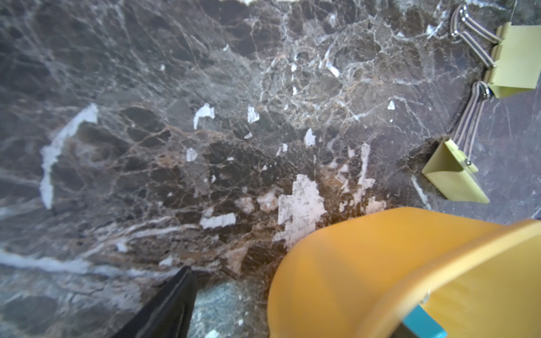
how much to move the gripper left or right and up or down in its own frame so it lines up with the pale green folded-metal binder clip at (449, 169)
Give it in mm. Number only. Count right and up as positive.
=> (130, 26)
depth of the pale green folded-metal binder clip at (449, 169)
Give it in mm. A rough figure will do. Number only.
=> 134
